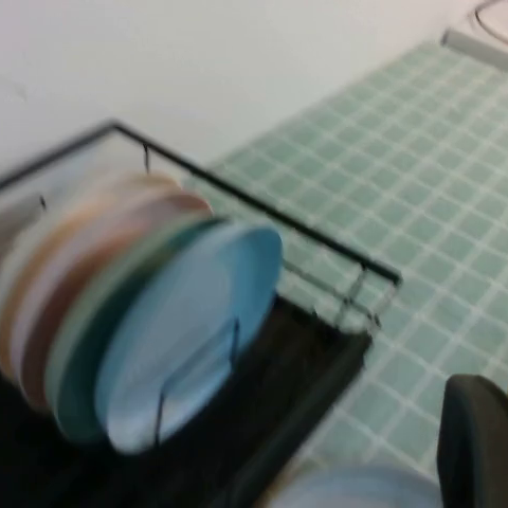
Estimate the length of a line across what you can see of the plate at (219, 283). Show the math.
Actual size ≈ 16.6 cm
Opposite edges: (111, 441), (256, 226)
Size in pixels = sqrt((256 - 111)^2 + (441 - 226)^2) = 259 px
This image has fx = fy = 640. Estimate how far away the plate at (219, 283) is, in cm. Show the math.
Distance from the camera = focal length * actual size / size in pixels = 640 * 16.6 / 259 = 41.0 cm
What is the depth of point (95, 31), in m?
0.512
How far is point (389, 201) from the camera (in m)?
0.725
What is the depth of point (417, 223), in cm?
70.5
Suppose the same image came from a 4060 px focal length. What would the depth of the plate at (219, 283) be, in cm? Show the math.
Distance from the camera = focal length * actual size / size in pixels = 4060 * 16.6 / 259 = 260.2 cm
